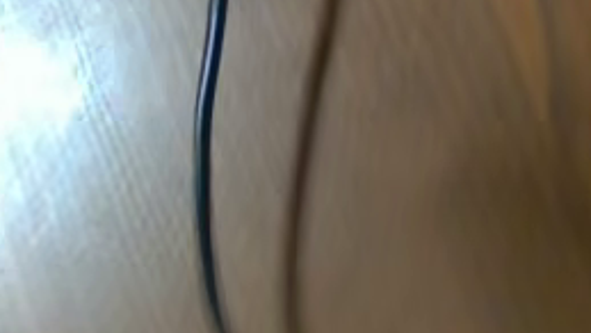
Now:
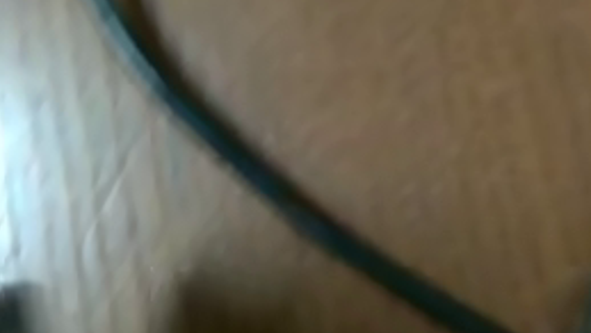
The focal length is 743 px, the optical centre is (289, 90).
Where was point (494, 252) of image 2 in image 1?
out of view
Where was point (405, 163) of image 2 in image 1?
out of view
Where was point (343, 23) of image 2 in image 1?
out of view
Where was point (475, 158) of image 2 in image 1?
out of view
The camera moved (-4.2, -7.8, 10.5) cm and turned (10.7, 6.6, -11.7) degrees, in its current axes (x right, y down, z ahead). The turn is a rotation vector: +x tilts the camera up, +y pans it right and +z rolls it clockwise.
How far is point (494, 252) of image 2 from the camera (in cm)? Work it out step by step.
Match in image 1: out of view, so can't triangulate
Depth by eye ≈ 12.3 cm
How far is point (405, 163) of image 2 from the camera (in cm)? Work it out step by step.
Match in image 1: out of view, so can't triangulate
Depth by eye ≈ 12.5 cm
